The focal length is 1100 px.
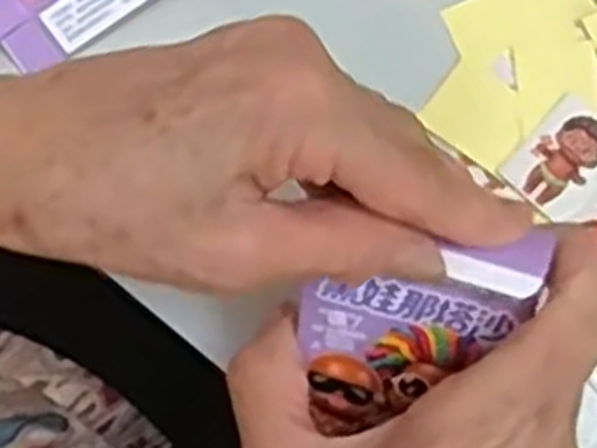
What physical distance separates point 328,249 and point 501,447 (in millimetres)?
70

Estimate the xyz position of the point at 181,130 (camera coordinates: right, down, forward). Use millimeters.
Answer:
(-26, -21, 248)

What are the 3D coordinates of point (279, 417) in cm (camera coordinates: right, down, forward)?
(-0.5, 5.4, 31.7)

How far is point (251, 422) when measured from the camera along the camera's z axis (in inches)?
12.52

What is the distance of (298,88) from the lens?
0.824 feet

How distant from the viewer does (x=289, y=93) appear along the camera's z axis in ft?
0.818

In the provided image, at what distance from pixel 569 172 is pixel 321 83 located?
0.155m

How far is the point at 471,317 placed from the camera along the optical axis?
0.306 meters

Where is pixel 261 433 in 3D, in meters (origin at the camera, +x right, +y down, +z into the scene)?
(-0.010, 0.058, 0.317)

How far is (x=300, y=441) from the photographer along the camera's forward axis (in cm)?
31.5

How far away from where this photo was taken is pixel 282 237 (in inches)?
10.48

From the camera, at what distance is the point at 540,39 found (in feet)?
1.302

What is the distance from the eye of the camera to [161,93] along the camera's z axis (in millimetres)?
249

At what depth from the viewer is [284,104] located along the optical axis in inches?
9.78
